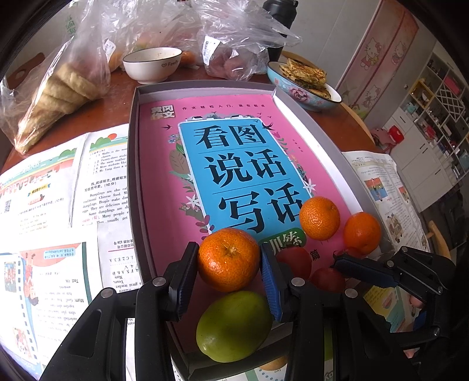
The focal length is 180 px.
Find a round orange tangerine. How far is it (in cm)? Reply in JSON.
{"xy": [229, 260], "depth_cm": 9.7}
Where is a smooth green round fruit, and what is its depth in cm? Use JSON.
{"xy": [234, 325], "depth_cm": 7.6}
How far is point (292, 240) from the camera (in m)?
0.15
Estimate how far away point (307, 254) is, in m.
0.12
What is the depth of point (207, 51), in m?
0.26
